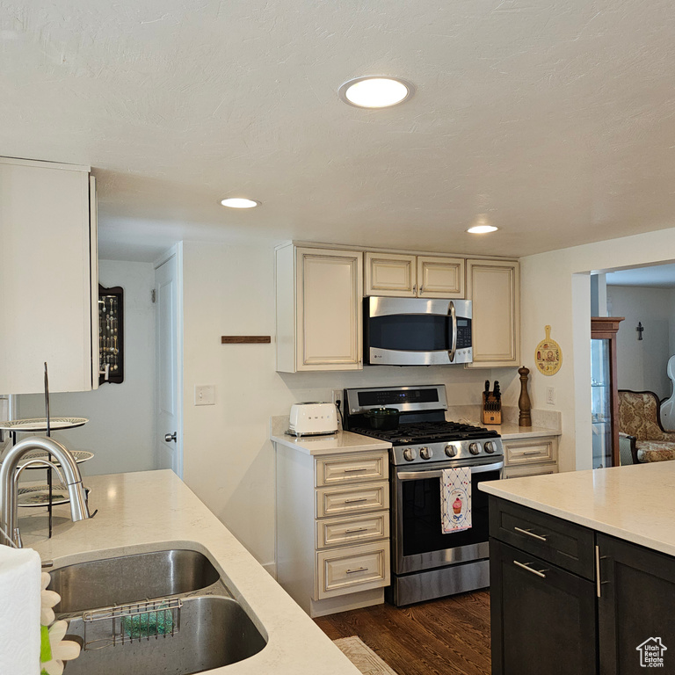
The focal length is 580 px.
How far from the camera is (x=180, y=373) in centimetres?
354

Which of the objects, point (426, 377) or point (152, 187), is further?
point (426, 377)

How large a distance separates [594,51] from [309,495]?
8.53ft

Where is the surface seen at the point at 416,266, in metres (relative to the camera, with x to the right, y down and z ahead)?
(0.52, -0.47, 3.83)

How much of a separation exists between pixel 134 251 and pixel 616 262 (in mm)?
3008

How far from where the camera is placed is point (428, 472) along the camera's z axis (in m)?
3.38

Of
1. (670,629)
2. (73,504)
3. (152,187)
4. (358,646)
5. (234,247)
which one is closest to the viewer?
(73,504)

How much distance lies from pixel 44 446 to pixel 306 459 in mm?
2209

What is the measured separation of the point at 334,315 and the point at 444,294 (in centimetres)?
84

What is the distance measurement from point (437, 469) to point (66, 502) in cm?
207

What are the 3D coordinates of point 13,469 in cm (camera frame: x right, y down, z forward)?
(-73, 30, 130)

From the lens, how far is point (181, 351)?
352 centimetres

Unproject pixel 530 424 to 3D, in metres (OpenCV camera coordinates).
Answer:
(1.35, 0.61, 4.03)

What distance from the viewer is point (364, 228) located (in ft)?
10.1

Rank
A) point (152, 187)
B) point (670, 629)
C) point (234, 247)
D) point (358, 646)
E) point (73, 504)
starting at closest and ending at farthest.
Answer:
point (73, 504), point (670, 629), point (152, 187), point (358, 646), point (234, 247)

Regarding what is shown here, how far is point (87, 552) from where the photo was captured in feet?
5.78

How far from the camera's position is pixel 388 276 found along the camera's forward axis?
3.73m

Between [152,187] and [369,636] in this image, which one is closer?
[152,187]

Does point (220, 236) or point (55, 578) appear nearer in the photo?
point (55, 578)

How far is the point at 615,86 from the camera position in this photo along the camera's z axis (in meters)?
1.41

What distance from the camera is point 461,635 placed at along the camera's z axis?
299 cm

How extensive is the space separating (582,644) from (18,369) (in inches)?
80.7

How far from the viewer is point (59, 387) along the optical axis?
1912 mm
